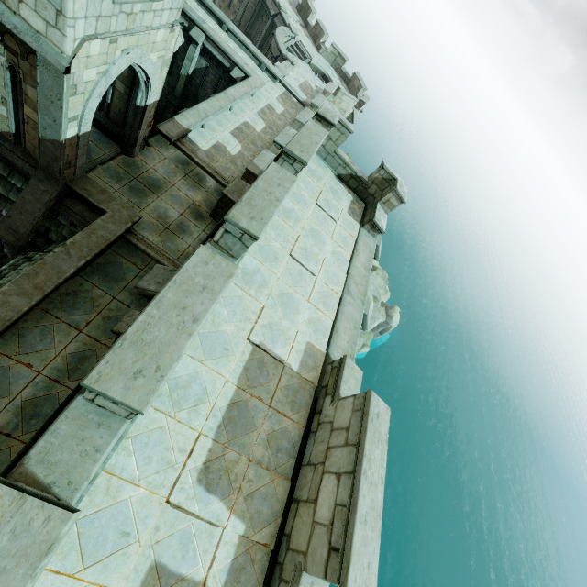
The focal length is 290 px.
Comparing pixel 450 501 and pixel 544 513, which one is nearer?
pixel 450 501

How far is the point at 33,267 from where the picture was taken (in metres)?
7.38

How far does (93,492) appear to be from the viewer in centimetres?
336

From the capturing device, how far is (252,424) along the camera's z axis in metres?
4.82

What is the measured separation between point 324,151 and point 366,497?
9.79 m

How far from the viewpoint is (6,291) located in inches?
270

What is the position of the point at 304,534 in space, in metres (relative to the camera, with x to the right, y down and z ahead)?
(0.16, 3.32, 4.05)

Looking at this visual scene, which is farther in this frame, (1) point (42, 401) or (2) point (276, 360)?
(1) point (42, 401)

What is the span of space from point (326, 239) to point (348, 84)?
100 ft

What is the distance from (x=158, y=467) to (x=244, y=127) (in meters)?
17.8

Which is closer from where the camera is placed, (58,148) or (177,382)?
(177,382)

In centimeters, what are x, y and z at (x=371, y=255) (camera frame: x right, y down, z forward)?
(253, -123, 945)

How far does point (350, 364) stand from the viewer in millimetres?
5965

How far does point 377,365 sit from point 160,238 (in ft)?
148

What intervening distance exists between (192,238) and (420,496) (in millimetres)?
56878

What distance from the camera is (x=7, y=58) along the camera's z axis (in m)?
6.60

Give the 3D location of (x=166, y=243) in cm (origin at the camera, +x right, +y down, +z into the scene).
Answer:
(-457, -180, 1056)

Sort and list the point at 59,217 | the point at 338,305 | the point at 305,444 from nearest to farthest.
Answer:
1. the point at 305,444
2. the point at 338,305
3. the point at 59,217

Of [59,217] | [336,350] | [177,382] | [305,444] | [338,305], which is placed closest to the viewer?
[177,382]

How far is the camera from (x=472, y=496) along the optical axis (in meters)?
50.4

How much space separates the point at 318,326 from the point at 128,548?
185 inches

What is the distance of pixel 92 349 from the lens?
7.95m

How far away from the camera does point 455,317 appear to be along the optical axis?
78375mm
